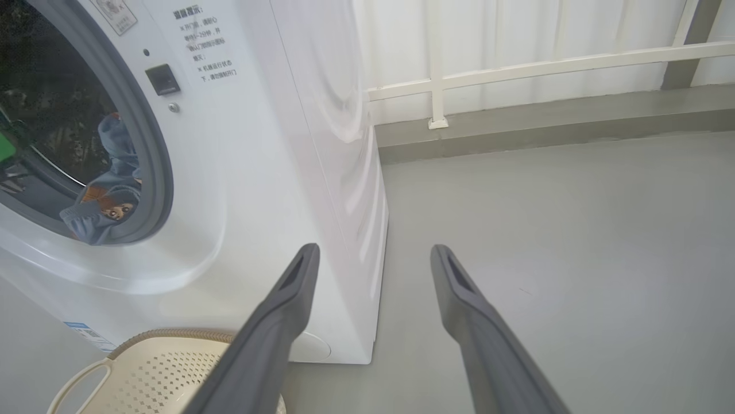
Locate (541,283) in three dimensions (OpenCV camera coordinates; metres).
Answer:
(0.354, 0.108, 0.549)

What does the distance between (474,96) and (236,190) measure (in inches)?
45.08

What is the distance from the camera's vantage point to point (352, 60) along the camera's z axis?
1.562 ft

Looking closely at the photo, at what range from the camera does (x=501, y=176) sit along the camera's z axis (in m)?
0.885

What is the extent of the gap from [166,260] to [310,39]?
0.336 m

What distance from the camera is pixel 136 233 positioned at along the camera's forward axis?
1.179 feet

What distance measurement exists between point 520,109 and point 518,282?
84.4cm

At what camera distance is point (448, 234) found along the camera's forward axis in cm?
71.8

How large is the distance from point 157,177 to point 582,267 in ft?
2.394

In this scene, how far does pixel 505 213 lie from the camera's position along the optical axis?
74.0cm

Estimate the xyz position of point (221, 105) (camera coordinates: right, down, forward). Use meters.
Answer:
(-0.111, -0.098, 0.220)

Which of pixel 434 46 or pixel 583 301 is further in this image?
pixel 434 46

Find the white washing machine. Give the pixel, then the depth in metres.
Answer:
(258,172), 0.255 metres

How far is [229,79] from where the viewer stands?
0.207 m

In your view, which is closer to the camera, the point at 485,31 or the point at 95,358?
the point at 95,358

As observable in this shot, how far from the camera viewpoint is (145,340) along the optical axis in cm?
45.4

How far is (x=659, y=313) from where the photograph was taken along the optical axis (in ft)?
1.487

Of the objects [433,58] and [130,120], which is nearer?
[130,120]
